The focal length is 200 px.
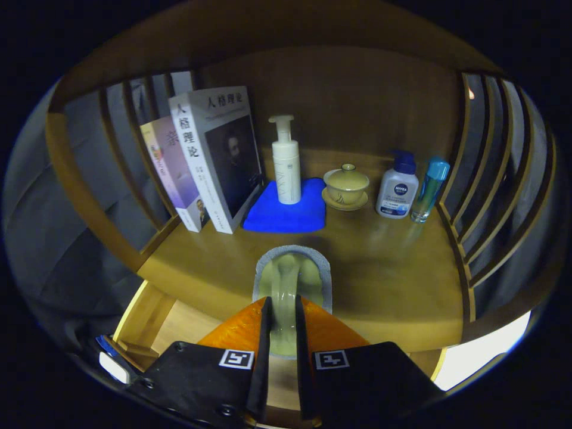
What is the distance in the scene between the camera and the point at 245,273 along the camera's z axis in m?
0.26

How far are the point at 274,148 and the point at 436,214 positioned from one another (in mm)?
345

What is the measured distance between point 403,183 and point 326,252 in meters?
0.17

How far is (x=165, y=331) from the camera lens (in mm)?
273

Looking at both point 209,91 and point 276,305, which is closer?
point 276,305

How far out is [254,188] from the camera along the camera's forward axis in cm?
38.3

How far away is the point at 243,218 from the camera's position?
1.147 feet

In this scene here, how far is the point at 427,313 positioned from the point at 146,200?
477 mm

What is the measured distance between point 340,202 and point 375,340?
0.839 feet

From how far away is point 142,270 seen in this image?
271mm

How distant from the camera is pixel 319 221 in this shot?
307mm

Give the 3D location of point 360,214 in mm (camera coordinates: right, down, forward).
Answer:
(136, 0, 337)

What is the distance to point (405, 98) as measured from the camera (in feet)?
0.77

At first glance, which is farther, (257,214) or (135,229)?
(135,229)

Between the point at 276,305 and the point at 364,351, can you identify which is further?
the point at 276,305

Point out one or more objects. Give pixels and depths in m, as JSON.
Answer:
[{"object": "blue pump", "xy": [398, 189], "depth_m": 0.274}, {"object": "white pump bottle", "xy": [286, 164], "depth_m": 0.301}, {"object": "blue cloth", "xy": [286, 214], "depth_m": 0.323}, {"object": "slim blue-capped bottle", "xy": [430, 187], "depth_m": 0.253}, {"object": "saucer", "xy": [347, 207], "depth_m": 0.333}, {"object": "open drawer", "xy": [170, 328], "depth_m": 0.282}]

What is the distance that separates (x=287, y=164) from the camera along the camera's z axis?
30.2 centimetres

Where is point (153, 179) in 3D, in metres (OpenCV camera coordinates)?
(-0.238, -0.076, 0.288)
